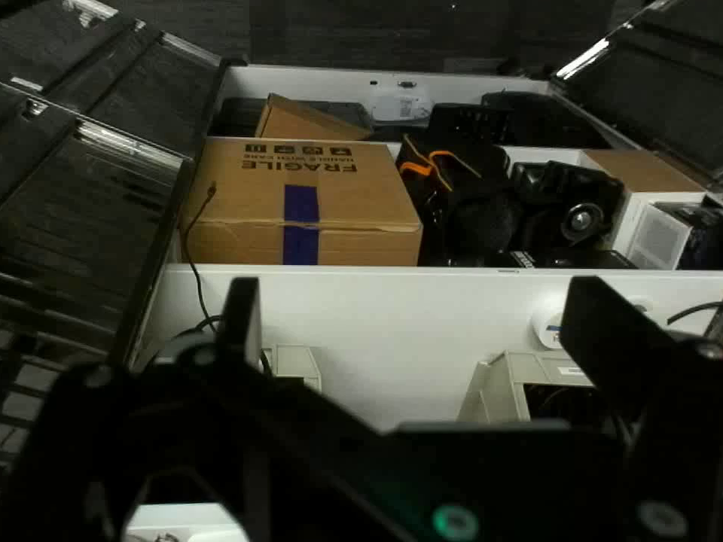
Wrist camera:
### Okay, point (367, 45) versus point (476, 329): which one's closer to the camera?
Point (476, 329).

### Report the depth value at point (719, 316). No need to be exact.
80 cm.

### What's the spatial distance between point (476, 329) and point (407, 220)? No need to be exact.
18 cm.

